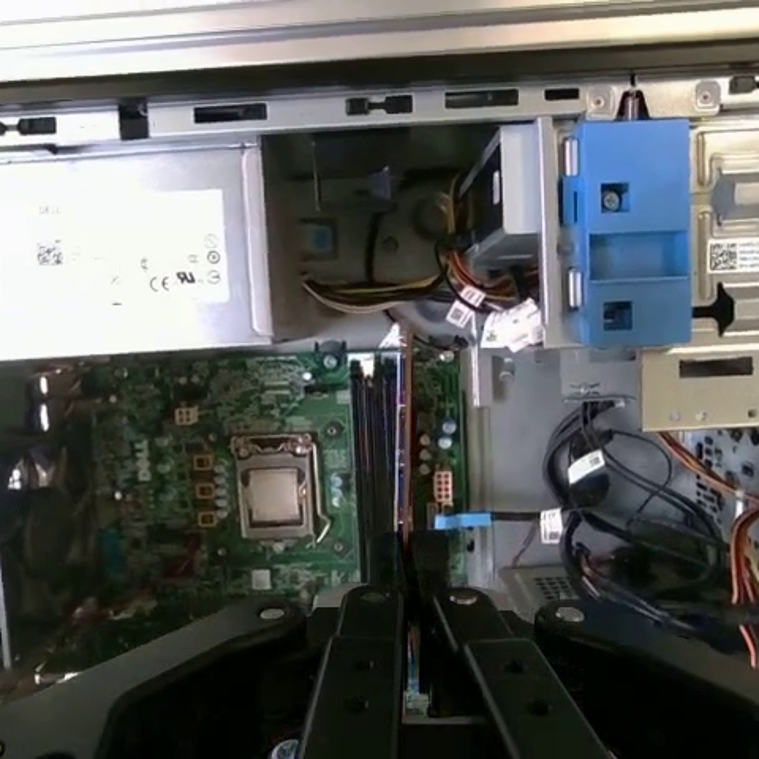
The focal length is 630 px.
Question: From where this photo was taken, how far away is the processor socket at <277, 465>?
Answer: ~15.4 inches.

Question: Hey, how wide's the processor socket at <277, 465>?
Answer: ~2.0 inches.

